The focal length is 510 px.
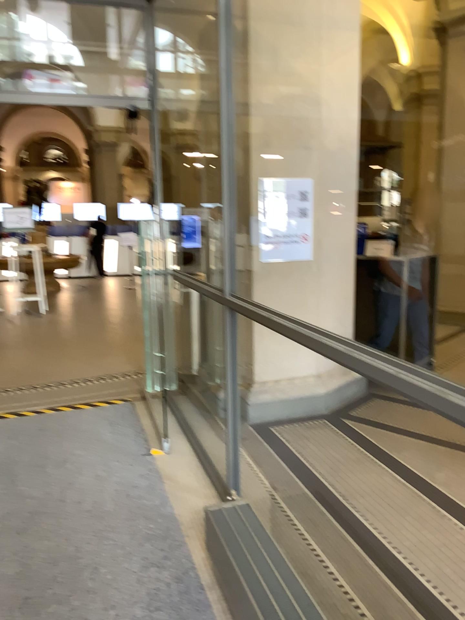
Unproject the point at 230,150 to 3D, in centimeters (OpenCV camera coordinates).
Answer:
(-2, -114, 371)

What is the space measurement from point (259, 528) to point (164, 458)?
140 centimetres

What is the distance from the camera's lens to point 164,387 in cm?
351

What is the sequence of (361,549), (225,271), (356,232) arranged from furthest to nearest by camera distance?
1. (356,232)
2. (225,271)
3. (361,549)

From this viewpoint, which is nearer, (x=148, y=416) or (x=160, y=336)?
(x=160, y=336)

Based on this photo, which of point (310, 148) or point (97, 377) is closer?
point (310, 148)

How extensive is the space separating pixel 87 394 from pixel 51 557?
228 cm

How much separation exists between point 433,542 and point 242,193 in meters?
2.62

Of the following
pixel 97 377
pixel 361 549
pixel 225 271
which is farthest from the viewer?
pixel 97 377

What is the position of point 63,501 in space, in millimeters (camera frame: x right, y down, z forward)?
(-933, 1057, 2818)

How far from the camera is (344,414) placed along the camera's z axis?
4.07 metres

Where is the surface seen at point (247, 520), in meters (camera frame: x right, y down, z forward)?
(0.05, 0.85, 2.07)

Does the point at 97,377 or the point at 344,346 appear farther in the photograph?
the point at 97,377

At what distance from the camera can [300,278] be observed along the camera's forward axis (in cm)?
398

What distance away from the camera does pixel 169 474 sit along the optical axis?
3.09 metres

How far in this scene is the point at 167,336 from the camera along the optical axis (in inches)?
138

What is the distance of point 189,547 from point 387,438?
1756 mm

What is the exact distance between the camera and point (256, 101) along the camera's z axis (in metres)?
3.70

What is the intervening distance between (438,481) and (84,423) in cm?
250

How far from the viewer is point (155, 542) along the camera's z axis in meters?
2.44

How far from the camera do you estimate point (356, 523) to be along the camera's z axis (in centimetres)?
239

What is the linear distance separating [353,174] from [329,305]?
1.14 m

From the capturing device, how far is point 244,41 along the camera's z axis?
3693 millimetres
